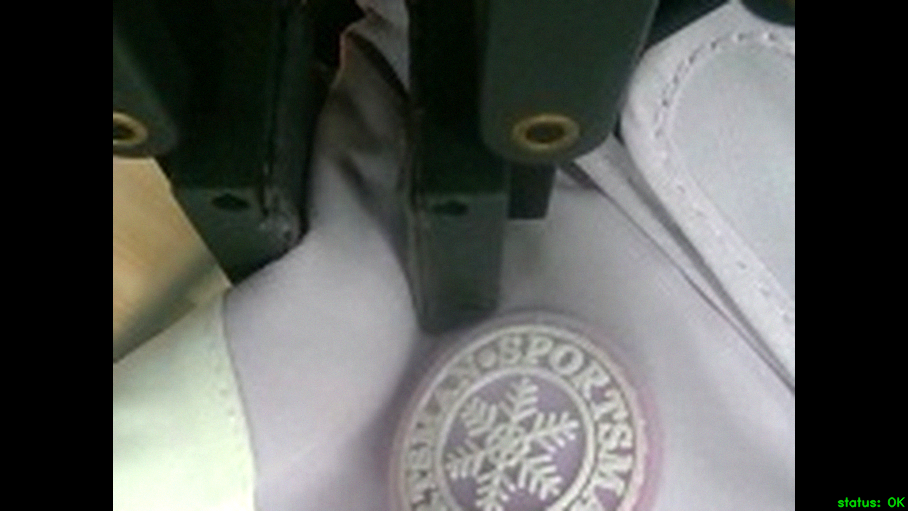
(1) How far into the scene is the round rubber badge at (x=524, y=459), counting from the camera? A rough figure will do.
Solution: 82 mm
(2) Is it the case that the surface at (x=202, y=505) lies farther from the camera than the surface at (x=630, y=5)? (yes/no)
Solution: yes
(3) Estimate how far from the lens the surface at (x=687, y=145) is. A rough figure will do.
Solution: 81 mm
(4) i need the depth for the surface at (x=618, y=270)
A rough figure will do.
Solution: 90 mm
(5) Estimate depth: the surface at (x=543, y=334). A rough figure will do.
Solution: 88 mm
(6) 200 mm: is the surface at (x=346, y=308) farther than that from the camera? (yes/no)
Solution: no
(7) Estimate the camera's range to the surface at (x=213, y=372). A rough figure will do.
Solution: 84 mm
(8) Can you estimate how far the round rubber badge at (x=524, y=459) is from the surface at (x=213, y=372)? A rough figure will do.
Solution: 33 mm
